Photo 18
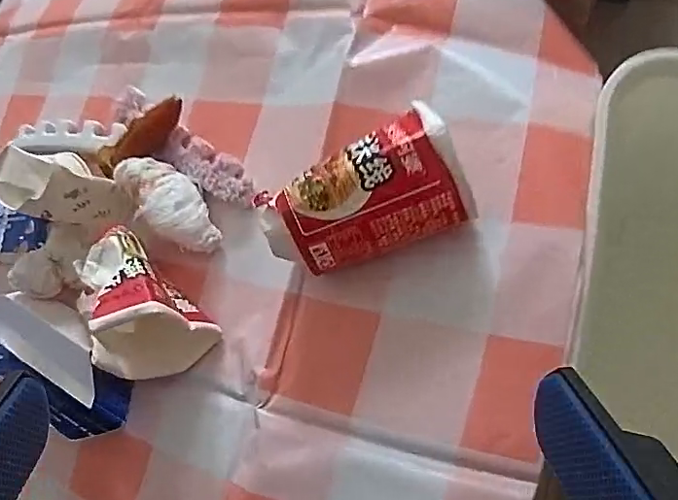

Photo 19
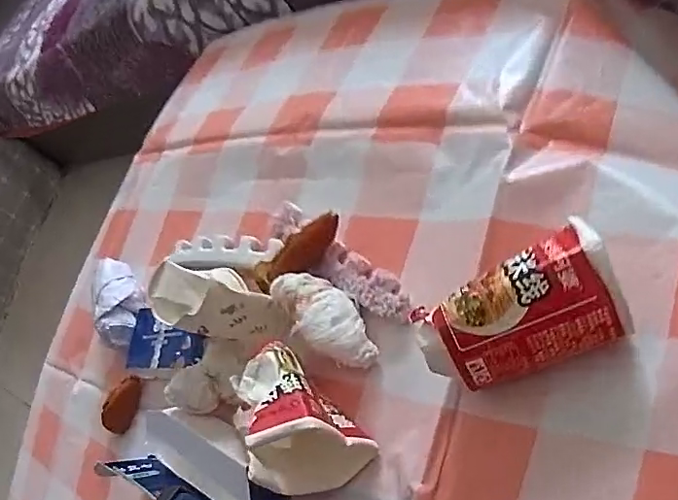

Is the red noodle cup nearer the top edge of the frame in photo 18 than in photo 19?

Yes

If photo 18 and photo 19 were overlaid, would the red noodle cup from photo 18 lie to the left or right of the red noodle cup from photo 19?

Left

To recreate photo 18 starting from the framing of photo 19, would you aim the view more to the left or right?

Right

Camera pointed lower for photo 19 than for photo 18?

No

